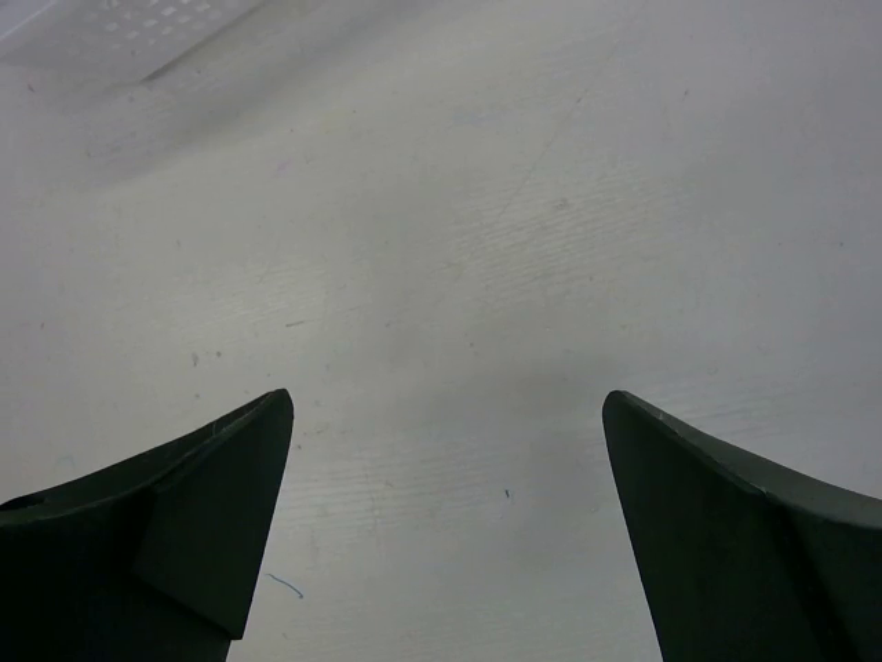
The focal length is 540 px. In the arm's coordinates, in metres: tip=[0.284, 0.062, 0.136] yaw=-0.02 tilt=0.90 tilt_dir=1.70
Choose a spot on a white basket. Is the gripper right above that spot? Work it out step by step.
White basket: pixel (117, 40)
Spot straight below the gripper: (497, 377)
Gap right in the picture: about -0.174 m
Gap up in the picture: about 0.161 m
Picture right, in the arm's axes = (cos(yaw), sin(yaw)) = (cos(-0.02), sin(-0.02)) = (1.000, -0.020)
Picture up, in the arm's axes = (-sin(yaw), cos(yaw)) = (0.020, 1.000)
Move = gap right * picture right + gap up * picture up = -0.174 * (1.000, -0.020) + 0.161 * (0.020, 1.000) = (-0.171, 0.164) m
New position = tip + move = (0.284, 0.062) + (-0.171, 0.164) = (0.113, 0.226) m
Length of the move = sqrt((-0.171)^2 + 0.164^2) = 0.237 m
Lined up (within 0.02 m)? 0.237 >= 0.02, so no
